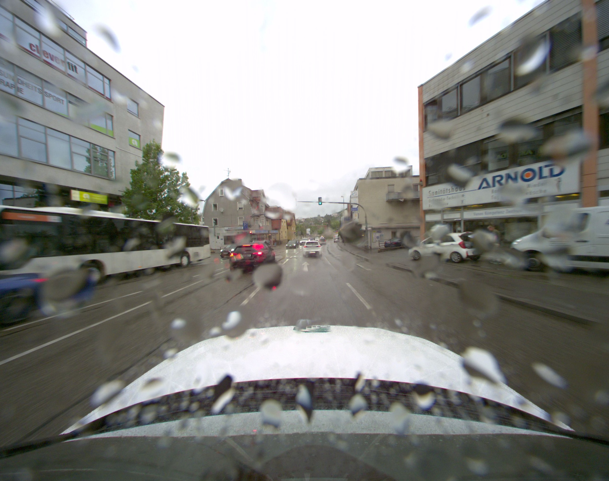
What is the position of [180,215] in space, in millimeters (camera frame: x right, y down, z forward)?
(-13846, -2532, 24587)

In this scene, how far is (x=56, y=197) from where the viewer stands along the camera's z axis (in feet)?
64.0

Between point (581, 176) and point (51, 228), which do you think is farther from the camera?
point (581, 176)

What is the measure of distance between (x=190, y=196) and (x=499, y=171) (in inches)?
1054

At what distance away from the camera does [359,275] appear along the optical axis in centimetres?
939

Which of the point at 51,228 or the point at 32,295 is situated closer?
the point at 32,295

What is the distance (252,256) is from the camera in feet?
34.6

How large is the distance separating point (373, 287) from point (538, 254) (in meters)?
6.62

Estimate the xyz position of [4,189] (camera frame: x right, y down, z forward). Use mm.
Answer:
(-21902, -3501, 16382)

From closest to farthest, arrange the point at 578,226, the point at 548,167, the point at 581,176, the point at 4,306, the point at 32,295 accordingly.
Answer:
the point at 4,306 → the point at 32,295 → the point at 578,226 → the point at 581,176 → the point at 548,167

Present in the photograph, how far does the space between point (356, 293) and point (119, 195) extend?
27.5 metres

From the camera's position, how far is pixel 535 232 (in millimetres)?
8328

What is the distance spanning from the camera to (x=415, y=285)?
7.11m

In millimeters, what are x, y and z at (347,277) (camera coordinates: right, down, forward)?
(1487, 1478, 8779)

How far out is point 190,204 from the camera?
25.5 metres

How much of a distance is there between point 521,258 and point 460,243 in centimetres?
257

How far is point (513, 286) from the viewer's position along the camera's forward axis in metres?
6.20

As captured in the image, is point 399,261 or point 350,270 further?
point 399,261

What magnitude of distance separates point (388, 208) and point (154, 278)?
32.5 metres

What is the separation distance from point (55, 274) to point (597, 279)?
14.8 m

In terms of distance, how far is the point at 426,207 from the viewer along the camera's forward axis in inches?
605

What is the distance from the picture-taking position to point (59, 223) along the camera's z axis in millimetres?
8017

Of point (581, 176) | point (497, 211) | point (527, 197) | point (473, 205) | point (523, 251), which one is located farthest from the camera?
point (473, 205)
